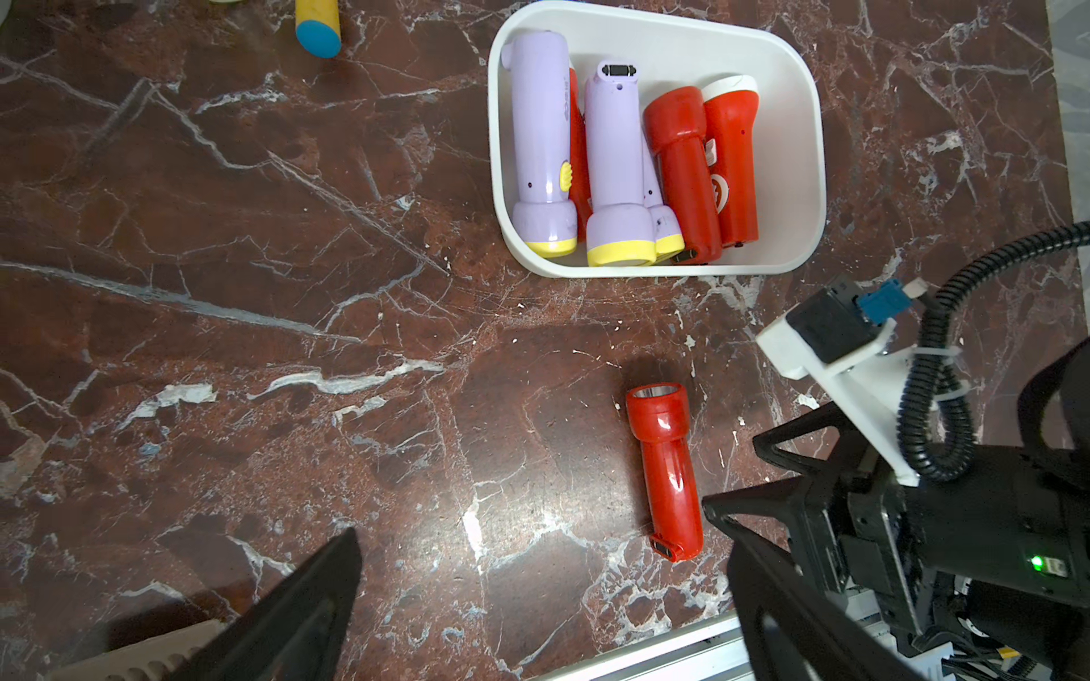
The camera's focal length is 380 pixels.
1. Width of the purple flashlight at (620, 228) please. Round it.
4 centimeters
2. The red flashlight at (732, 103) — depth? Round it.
29 centimeters
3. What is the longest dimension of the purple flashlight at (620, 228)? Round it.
12 centimeters
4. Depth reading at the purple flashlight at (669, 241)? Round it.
27 centimeters
